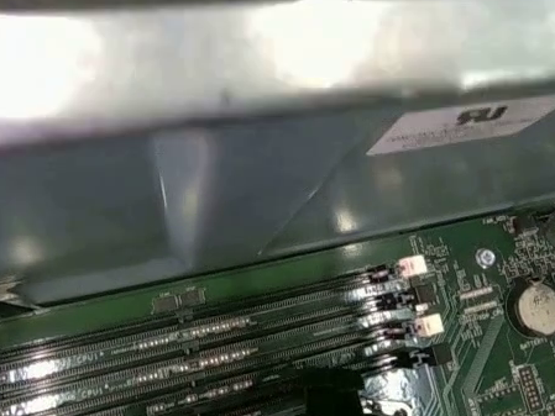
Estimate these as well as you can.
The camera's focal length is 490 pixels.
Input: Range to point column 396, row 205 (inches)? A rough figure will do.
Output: 5
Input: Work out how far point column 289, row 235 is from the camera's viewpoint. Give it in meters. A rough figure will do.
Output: 0.14
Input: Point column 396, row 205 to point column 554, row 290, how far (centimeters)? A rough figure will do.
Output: 11
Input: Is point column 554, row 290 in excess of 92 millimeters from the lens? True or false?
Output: true
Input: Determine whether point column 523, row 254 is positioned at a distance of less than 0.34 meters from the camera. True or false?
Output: true
